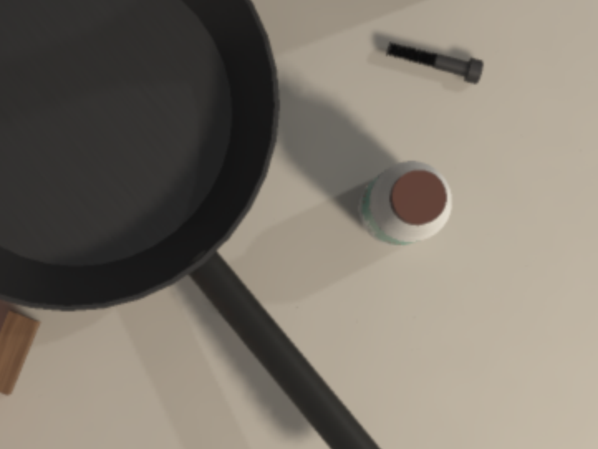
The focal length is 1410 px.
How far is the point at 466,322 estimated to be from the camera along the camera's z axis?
0.859m

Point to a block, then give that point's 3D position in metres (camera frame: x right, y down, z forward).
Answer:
[10,353], at (-0.168, 0.075, 0.820)

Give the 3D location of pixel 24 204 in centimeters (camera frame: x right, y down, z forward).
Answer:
(-16.5, -1.2, 84.1)

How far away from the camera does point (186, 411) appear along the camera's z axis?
0.844 meters

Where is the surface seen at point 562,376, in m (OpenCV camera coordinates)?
(0.160, 0.093, 0.861)

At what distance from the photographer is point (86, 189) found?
2.769 ft

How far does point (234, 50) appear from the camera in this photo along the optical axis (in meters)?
0.841

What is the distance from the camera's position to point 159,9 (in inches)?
33.59

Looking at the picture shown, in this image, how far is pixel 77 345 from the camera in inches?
33.16

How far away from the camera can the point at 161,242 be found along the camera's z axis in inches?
33.19

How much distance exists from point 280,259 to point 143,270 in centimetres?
8.6

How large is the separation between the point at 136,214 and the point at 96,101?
7.3 centimetres

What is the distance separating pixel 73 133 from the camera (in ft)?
2.773
